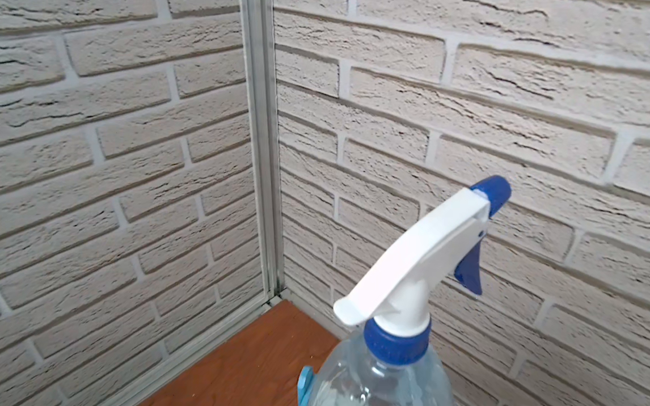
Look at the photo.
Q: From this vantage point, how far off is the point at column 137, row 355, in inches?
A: Around 24.8 in.
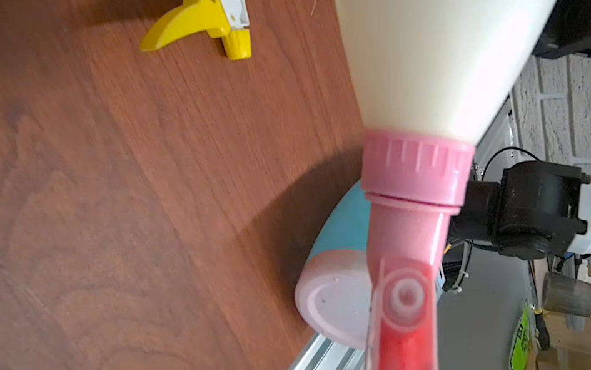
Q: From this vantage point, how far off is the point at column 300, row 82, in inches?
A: Around 12.1 in.
